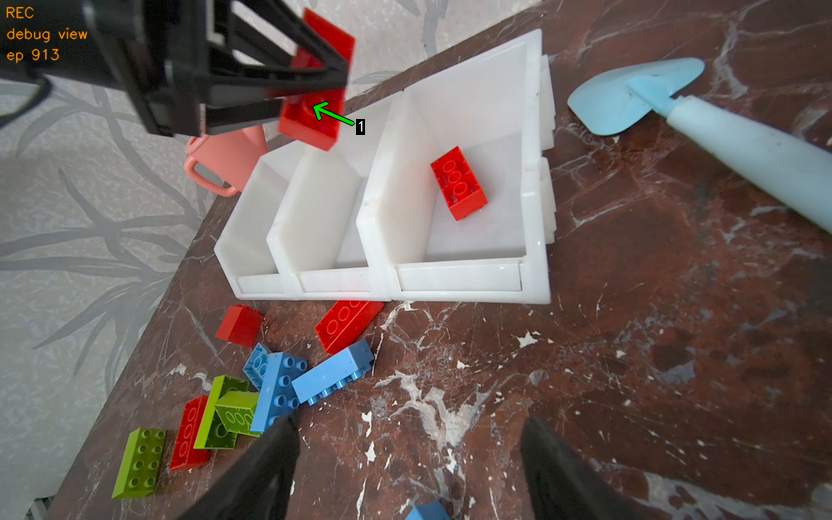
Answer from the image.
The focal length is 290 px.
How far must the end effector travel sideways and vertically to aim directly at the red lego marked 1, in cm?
left: 4.9 cm, then up: 8.6 cm
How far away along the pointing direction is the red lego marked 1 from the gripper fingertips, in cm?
12.8 cm
